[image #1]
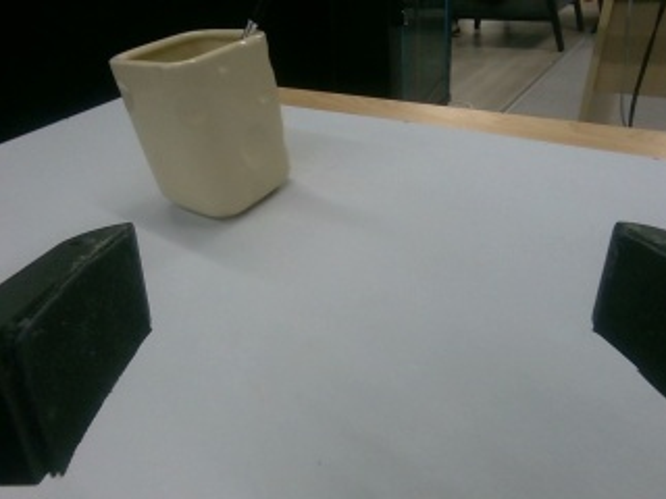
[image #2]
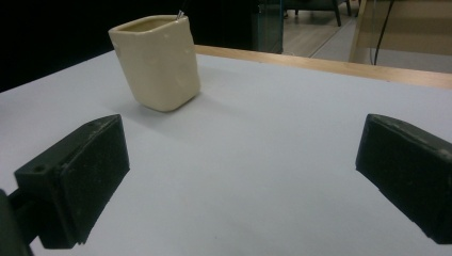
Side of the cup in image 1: left.
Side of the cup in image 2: left.
